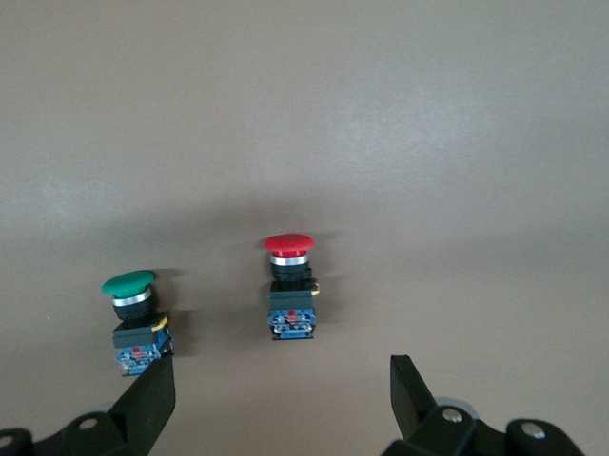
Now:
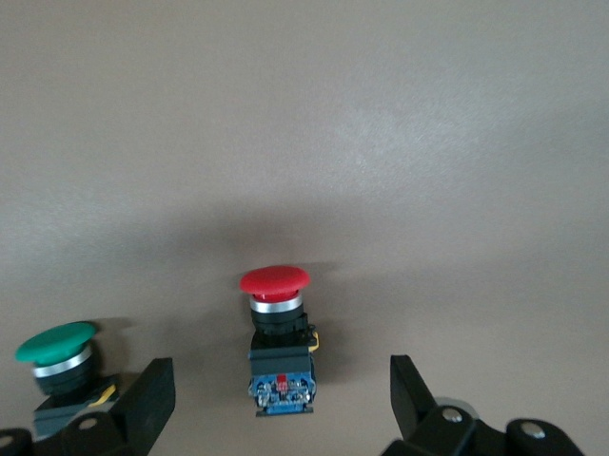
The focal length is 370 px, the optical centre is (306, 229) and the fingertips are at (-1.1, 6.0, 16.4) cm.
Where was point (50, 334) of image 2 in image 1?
[123, 278]
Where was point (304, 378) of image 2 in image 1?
[308, 313]
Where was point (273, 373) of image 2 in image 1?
[285, 309]
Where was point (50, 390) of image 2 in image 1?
[124, 316]
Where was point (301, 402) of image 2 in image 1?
[304, 331]
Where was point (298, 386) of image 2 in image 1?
[303, 319]
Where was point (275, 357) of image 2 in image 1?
[287, 297]
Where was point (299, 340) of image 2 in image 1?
[305, 286]
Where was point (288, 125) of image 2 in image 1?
[302, 129]
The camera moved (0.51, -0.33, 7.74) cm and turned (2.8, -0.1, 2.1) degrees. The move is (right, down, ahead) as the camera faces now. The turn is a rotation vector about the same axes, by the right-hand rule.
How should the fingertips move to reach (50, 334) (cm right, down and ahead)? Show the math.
Match in image 1: (123, 278)
Lens distortion: small
With the camera's turn undone = (123, 278) rotated by (-2.8, 0.1, -2.1) degrees = (125, 303)
Parallax in x = 125 - 50 = 75 px
Pixels from centre = 125 - 306 = -181 px
Depth = (focal length * move right - pixels from centre * move ahead) / parallax = (370 * 0.51 - (-181) * 7.74) / 75 = (188.7 - (-1400.94)) / 75 = 1589.64 / 75 = 21.2 cm
Right of the camera: about -14.9 cm
Down from the camera: about 6.1 cm
Offset = (right, down, depth) - fingertips = (-14.9, 6.1, 21.2) - (-1.1, 6.0, 16.4) = (-13.8, 0.1, 4.8) cm
Between the fingers? no
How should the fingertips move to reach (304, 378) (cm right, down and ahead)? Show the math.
Match in image 1: (308, 313)
Lens distortion: small
With the camera's turn undone = (308, 313) rotated by (-2.8, 0.1, -2.1) degrees = (312, 332)
Parallax in y = 332 - 378 = -46 px
Pixels from centre = 332 - 229 = 103 px
Depth = (focal length * move down - pixels from centre * move ahead) / parallax = (370 * (-0.33) - 103 * 7.74) / (-46) = (-122.1 - 797.22) / (-46) = -919.32 / (-46) = 20.0 cm
Right of the camera = (x - centre x) * depth / focal length = (304 - 306) * 20.0 / 370 = -0.1 cm
Down from the camera = (y - centre y) * depth / focal length = (378 - 229) * 20.0 / 370 = 8.1 cm
Offset = (right, down, depth) - fingertips = (-0.1, 8.1, 20.0) - (-1.1, 6.0, 16.4) = (1.0, 2.1, 3.6) cm
Between the fingers? no
